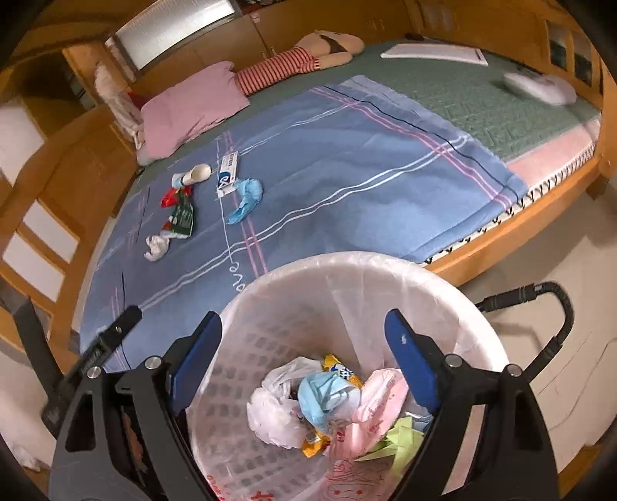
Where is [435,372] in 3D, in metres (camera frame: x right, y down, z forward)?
(0.044, 0.041, 0.063)

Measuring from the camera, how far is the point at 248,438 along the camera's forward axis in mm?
207

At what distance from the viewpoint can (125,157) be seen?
0.838m

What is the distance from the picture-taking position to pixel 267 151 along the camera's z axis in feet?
1.602

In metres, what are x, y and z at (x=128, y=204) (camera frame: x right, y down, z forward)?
(-0.671, -0.174, 0.706)

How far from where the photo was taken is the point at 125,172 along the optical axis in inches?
32.50

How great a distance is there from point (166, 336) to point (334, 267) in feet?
0.936

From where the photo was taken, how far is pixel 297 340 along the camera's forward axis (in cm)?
27.5

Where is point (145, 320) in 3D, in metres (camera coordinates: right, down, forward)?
(-0.277, 0.121, 0.332)

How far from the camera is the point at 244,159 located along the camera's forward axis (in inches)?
19.90

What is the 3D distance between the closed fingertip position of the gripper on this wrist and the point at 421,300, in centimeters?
8.0

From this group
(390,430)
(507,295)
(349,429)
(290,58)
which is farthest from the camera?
(290,58)

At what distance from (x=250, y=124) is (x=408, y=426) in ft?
2.612

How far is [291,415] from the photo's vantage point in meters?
0.204

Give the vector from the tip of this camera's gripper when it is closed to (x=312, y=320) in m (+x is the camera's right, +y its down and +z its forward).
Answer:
(0.007, 0.037, 0.115)

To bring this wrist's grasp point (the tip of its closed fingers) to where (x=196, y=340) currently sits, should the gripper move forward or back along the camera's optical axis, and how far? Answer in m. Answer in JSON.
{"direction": "back", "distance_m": 0.044}

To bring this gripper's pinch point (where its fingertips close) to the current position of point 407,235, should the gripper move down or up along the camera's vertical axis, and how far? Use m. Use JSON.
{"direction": "up", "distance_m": 0.054}

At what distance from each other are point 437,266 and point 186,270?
0.373 metres

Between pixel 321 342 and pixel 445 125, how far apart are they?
0.433m

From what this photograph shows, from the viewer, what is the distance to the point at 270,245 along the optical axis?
1.051ft

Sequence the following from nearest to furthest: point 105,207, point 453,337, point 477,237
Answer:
point 453,337 → point 477,237 → point 105,207

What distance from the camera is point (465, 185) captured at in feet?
0.866

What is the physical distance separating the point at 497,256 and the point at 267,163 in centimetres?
45.3

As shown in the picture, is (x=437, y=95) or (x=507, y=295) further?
(x=437, y=95)

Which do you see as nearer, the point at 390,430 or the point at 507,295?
the point at 390,430

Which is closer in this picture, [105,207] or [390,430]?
[390,430]

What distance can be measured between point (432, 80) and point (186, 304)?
0.824 m
